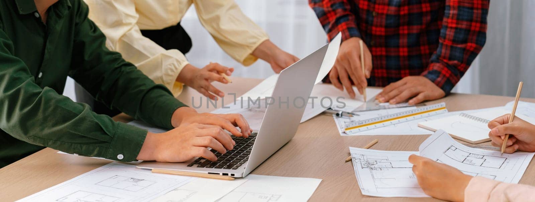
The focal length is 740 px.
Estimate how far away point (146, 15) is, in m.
2.193
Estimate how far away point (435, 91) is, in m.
2.106
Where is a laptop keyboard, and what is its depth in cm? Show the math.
Pixel: (229, 155)
Endpoints: (188, 166), (254, 143)
Size in pixels = √((254 - 188)² + (166 - 143)²) = 70 px
Real size ≈ 15.0 cm
Depth = focal length × real size / size in pixels = 740 × 15.0 / 70 = 158.6 cm
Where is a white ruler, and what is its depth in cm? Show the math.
Pixel: (395, 119)
Endpoints: (345, 129), (444, 107)
Size in pixels = √((444 - 345)² + (129 - 107)²) = 101 px
Real size ≈ 26.0 cm
Depth = focal length × real size / size in pixels = 740 × 26.0 / 101 = 190.5 cm
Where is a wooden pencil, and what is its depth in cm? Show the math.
Pixel: (193, 174)
Endpoints: (152, 170), (234, 178)
Size in pixels = √((234 - 152)² + (178 - 170)²) = 82 px
Real size ≈ 16.5 cm
Depth = focal length × real size / size in pixels = 740 × 16.5 / 82 = 148.9 cm
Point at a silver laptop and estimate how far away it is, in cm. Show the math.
Pixel: (269, 129)
Endpoints: (201, 172), (328, 46)
Size in pixels = √((328 - 201)² + (172 - 46)²) = 179 px
Real size ≈ 37.8 cm
Depth = focal length × real size / size in pixels = 740 × 37.8 / 179 = 156.3 cm
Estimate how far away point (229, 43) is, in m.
2.380
